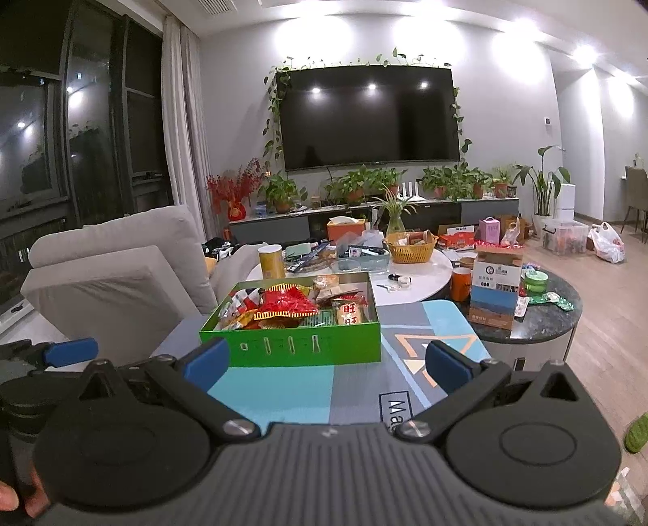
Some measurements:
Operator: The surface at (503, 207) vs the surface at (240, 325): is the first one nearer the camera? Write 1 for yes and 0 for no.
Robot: 0
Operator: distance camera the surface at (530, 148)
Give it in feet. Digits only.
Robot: 8
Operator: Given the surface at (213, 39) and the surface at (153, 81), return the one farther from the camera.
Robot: surface at (213, 39)
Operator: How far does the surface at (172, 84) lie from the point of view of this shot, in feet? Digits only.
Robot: 6
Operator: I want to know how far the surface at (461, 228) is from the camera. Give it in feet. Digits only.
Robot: 8
